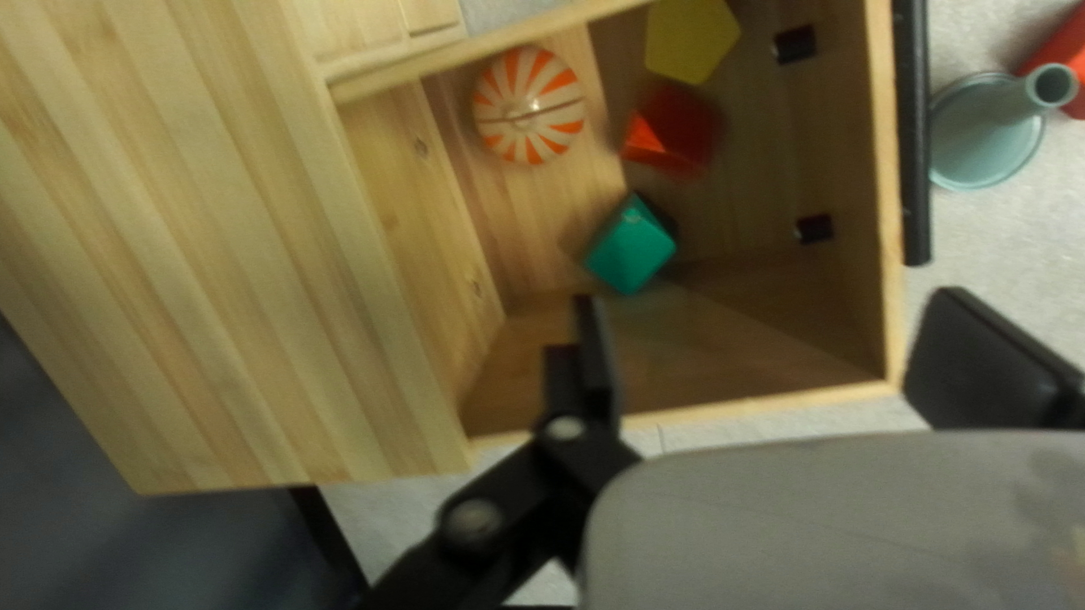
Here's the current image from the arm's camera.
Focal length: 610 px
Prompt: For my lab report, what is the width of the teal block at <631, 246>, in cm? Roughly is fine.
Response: 5cm.

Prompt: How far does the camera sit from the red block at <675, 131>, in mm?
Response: 303mm.

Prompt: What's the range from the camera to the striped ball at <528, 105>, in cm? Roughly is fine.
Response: 28cm.

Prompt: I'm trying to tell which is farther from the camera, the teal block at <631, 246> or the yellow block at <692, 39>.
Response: The teal block.

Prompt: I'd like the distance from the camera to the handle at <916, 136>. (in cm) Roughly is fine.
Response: 23cm.

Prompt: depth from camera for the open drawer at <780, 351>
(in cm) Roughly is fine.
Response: 24cm.

